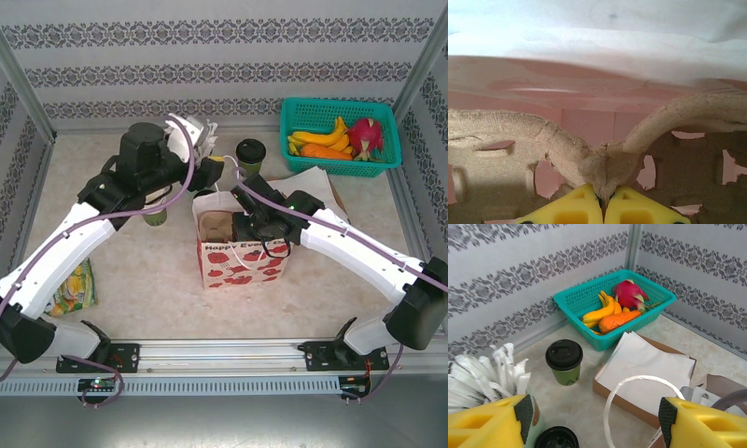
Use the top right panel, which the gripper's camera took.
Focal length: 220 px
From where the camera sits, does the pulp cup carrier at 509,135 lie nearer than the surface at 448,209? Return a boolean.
True
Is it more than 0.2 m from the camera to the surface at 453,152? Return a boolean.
False
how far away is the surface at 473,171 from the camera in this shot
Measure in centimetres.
10.0 cm, roughly.
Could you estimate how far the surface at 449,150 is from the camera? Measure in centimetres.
Somewhere near 9.6 cm.
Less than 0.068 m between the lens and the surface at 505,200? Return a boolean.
False
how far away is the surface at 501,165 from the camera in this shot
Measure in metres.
Roughly 0.099 m.
